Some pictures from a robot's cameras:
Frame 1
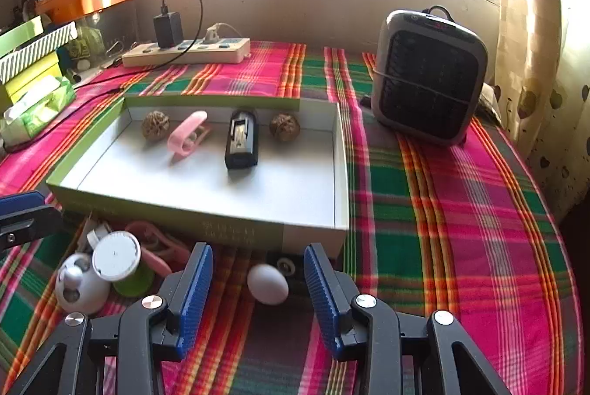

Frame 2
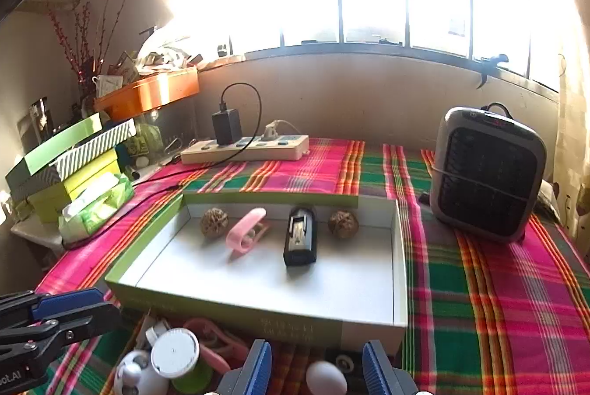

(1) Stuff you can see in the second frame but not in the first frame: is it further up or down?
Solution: up
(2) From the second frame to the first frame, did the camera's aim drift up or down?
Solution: down
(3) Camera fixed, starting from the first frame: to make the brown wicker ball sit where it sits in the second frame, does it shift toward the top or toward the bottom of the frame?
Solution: toward the bottom
